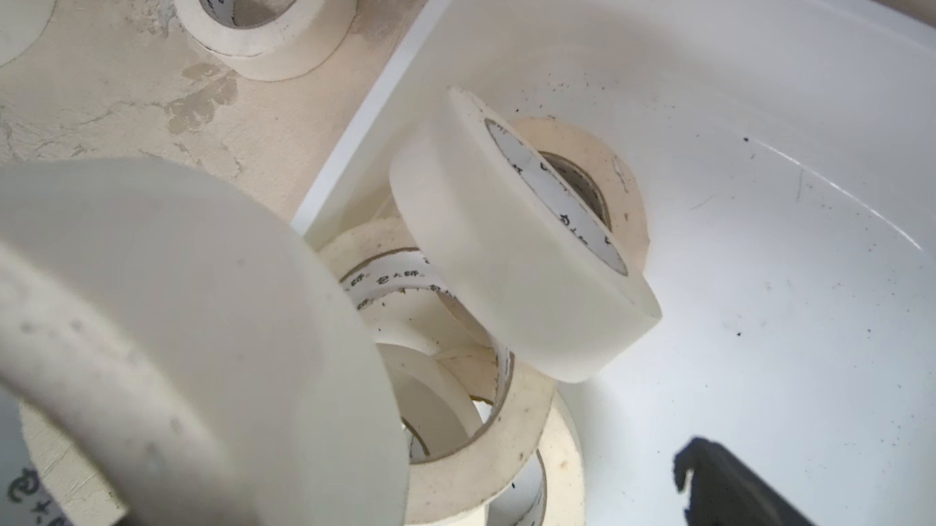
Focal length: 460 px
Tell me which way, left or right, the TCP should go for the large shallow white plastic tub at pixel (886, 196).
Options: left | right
right
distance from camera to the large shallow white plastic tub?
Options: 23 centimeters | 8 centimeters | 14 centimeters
23 centimeters
